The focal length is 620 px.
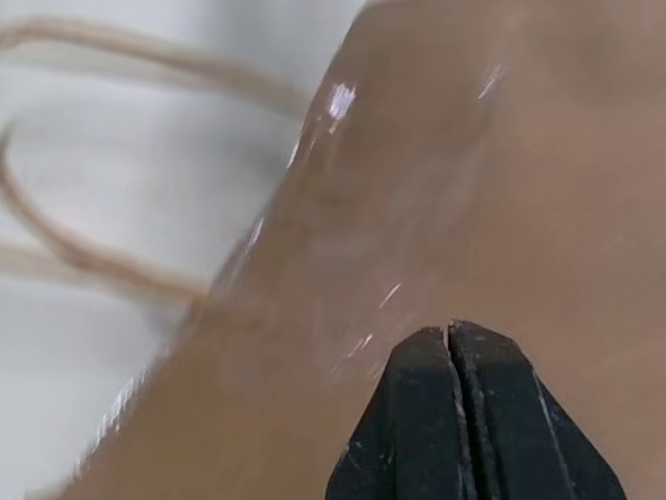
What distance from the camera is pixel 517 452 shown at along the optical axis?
0.202 ft

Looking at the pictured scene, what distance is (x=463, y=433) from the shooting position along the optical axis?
6.5 cm

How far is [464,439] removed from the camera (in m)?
0.065

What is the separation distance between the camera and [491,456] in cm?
6.2

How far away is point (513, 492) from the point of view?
0.058m

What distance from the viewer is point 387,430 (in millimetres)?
67

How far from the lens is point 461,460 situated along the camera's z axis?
6.3cm

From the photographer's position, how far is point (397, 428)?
0.065m

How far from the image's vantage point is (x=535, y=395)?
0.223ft
